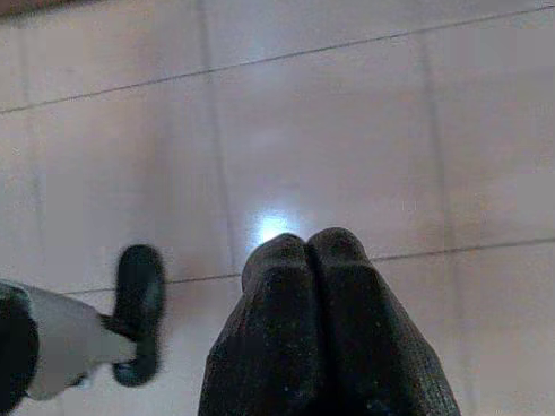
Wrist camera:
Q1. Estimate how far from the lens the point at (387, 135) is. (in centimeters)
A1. Approx. 62.0 cm

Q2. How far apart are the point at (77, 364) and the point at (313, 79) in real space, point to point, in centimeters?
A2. Approx. 45.7 cm

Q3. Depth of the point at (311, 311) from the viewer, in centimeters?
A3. Approx. 6.6 cm

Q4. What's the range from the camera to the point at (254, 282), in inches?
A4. Approx. 2.9 in

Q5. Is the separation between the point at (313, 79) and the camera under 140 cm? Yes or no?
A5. Yes

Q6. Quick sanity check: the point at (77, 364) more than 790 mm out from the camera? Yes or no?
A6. No

